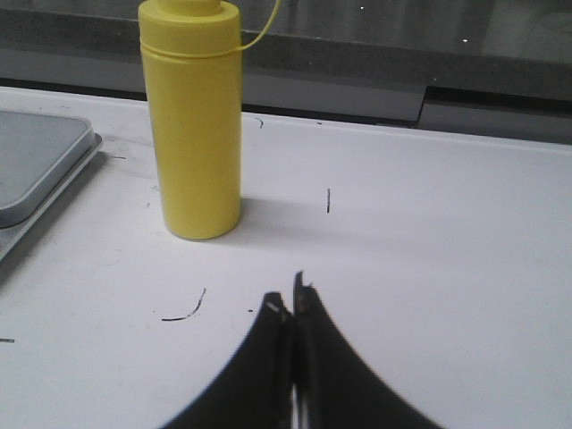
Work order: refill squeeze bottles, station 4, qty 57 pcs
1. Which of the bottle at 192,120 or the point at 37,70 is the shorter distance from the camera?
The bottle at 192,120.
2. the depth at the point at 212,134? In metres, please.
Approx. 0.290 m.
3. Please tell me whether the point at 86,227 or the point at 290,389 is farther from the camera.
The point at 86,227.
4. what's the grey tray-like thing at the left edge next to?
It's next to the yellow bottle, on the white surface.
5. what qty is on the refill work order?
57 pcs
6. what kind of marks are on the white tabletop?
short, thin dark lines, some curved
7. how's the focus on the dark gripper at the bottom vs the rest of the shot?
The gripper looks soft and blurry, while the tabletop is reasonably sharp.
